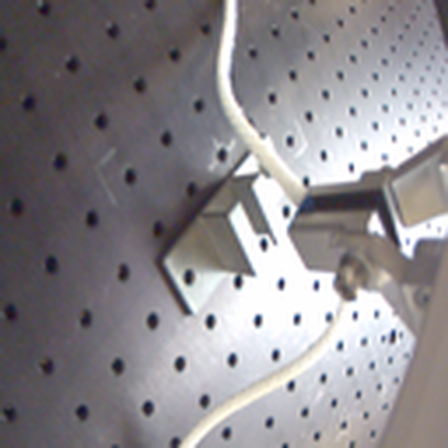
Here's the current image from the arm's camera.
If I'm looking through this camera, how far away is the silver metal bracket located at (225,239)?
184 mm
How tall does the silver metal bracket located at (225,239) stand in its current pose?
29 mm
